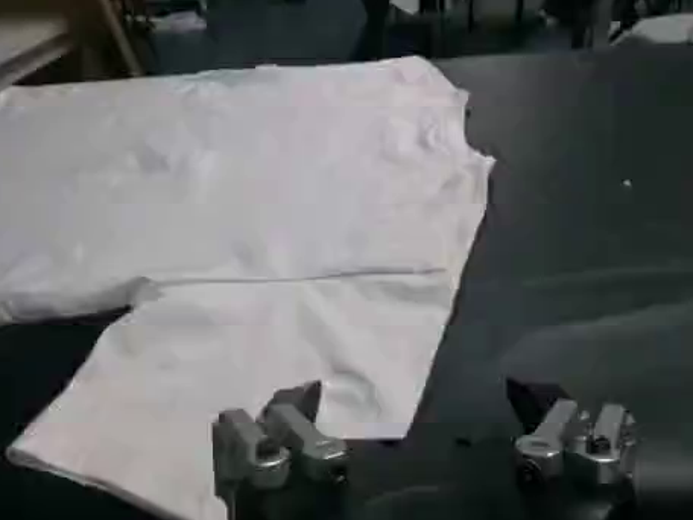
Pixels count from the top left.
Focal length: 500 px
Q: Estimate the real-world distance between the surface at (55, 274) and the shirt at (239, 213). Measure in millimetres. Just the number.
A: 138
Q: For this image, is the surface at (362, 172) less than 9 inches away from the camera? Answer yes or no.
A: no
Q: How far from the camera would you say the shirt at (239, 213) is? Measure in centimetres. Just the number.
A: 42.3
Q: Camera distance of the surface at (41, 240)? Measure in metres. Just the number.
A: 0.413
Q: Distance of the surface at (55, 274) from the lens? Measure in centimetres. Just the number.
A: 37.2
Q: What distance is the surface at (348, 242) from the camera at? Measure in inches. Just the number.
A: 14.7
